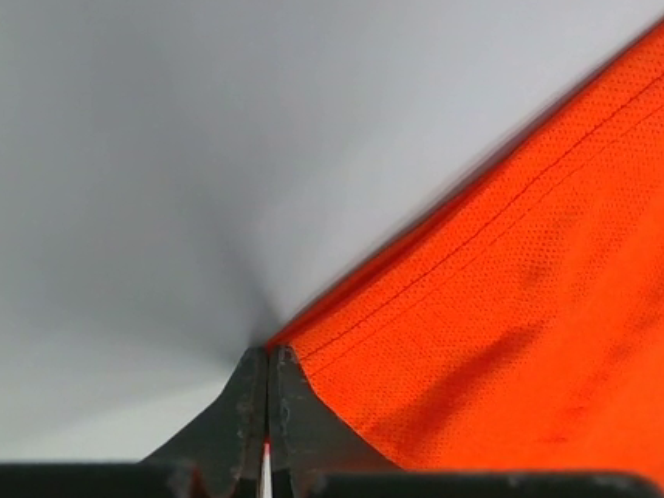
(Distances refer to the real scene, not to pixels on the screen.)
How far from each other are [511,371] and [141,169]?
0.133 m

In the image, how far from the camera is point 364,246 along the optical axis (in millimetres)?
144

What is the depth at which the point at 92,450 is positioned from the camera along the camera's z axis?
0.145m

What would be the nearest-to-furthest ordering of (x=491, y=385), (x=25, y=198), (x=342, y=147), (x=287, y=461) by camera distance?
(x=287, y=461) < (x=25, y=198) < (x=342, y=147) < (x=491, y=385)

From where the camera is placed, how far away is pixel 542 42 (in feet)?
0.434

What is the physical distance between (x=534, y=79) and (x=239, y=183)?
0.069 m

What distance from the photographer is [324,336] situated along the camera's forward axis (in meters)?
0.149

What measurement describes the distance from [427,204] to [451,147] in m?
0.015

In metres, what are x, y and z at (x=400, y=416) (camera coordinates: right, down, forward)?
(0.020, 0.050, 0.182)

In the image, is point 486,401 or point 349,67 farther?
point 486,401

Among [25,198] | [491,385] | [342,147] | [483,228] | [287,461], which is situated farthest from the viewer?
[491,385]

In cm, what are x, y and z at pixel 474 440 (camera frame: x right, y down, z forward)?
(4.8, 6.5, 20.6)

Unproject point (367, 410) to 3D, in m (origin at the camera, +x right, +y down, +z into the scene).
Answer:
(0.010, 0.046, 0.173)

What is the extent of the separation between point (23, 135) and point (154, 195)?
0.99 inches

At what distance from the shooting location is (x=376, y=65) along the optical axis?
0.117 meters

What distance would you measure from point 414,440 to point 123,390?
0.315ft

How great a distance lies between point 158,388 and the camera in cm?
14.2

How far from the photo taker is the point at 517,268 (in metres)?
0.164

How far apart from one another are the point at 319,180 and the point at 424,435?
0.103 metres

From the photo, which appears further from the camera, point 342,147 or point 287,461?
point 342,147

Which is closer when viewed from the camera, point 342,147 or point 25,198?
point 25,198

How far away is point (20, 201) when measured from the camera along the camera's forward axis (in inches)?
4.00

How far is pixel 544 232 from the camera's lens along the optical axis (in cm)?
16.1
